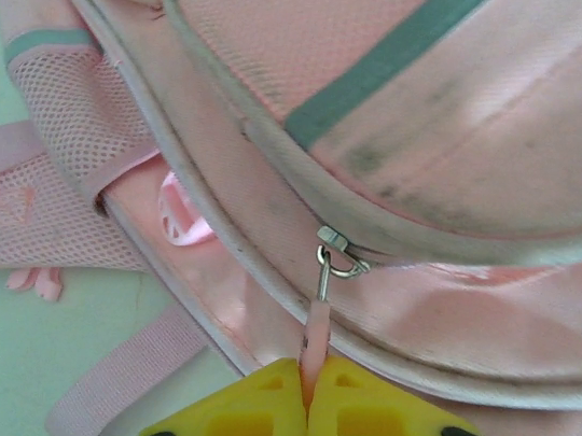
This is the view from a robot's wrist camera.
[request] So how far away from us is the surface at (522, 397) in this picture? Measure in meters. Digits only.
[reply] 0.111
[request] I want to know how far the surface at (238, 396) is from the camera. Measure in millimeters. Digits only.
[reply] 75
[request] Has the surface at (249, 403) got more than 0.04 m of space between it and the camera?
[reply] yes
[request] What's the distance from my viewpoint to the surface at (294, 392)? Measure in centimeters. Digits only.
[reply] 7.6
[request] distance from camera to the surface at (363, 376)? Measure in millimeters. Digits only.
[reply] 82
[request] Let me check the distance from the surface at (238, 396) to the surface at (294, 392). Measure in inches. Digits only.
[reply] 0.4
